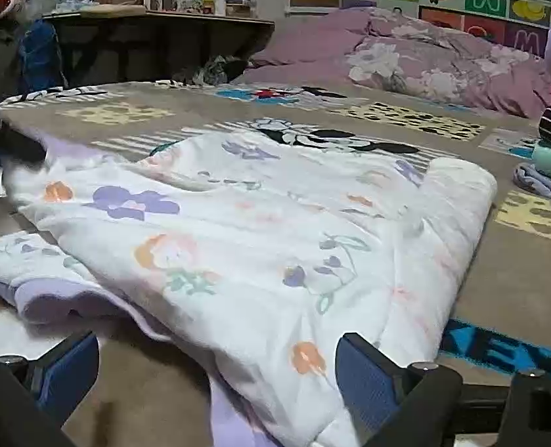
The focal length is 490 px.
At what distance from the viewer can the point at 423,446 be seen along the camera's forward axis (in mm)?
68

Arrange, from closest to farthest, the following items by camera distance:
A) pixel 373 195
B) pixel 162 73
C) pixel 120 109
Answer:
pixel 373 195 < pixel 120 109 < pixel 162 73

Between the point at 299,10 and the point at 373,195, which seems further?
the point at 299,10

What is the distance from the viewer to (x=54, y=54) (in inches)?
54.39

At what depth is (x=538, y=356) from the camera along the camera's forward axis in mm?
206

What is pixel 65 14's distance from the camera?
1.376 meters

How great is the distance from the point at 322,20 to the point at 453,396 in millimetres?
1906

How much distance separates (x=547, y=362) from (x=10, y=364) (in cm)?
22.1

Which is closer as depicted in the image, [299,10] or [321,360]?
[321,360]

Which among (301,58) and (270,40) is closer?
(301,58)

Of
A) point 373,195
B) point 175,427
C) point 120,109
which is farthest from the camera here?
point 120,109

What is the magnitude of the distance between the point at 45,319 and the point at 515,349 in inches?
8.53

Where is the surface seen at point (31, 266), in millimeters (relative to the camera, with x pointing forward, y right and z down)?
(198, -108, 19)

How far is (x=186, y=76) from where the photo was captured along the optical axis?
2010mm

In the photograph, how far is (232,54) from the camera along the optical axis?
2.185 m

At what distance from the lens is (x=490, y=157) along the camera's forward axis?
0.649m

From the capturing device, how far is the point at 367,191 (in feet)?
1.124

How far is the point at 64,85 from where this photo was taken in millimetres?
1477

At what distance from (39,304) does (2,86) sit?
1.313 meters

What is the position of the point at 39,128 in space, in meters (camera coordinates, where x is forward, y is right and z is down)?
(0.540, -0.285, -0.117)

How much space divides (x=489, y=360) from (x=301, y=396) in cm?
10.6

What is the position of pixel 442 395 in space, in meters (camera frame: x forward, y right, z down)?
(0.084, 0.032, 0.032)

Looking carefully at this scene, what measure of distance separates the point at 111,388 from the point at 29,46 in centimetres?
141.6
